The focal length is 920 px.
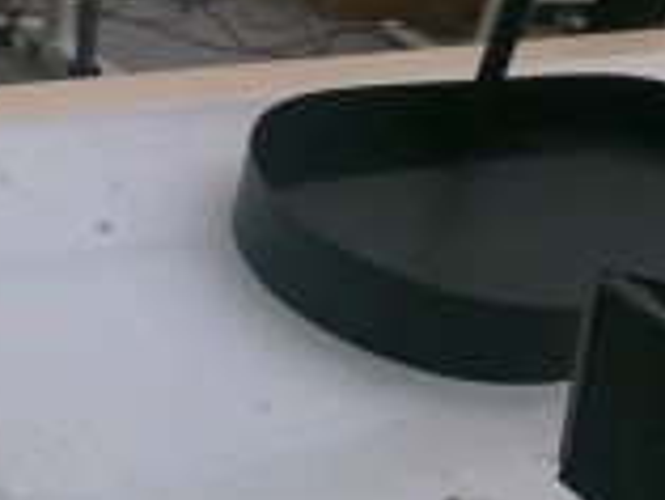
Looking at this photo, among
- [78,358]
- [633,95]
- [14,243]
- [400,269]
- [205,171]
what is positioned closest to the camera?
[78,358]

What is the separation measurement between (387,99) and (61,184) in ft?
0.489

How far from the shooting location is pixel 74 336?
0.874ft

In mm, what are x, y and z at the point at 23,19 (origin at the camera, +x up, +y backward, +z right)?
(547, -2116, -729)

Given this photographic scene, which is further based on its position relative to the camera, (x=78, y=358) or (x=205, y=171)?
(x=205, y=171)

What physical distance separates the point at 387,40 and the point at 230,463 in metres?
2.588

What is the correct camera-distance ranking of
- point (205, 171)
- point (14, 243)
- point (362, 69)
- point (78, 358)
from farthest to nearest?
point (362, 69)
point (205, 171)
point (14, 243)
point (78, 358)

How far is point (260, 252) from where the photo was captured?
0.314 m

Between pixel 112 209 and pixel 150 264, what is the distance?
0.124 ft

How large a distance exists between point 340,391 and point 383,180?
14.9cm

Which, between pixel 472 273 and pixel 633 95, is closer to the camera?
pixel 472 273

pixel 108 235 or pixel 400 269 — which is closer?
pixel 108 235

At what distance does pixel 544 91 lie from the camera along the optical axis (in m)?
0.469

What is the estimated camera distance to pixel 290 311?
30.7cm

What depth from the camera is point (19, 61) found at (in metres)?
2.039

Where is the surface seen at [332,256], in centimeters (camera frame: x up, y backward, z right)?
(-0.2, -29.0, -0.1)

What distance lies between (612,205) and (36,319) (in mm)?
274

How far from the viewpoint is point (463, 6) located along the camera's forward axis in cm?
299.2

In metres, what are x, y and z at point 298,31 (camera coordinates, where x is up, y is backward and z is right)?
(0.611, -2.672, -0.108)

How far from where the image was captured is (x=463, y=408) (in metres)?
0.285

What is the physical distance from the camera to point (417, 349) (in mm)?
291

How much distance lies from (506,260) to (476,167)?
0.081 metres

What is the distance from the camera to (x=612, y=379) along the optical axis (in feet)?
0.341
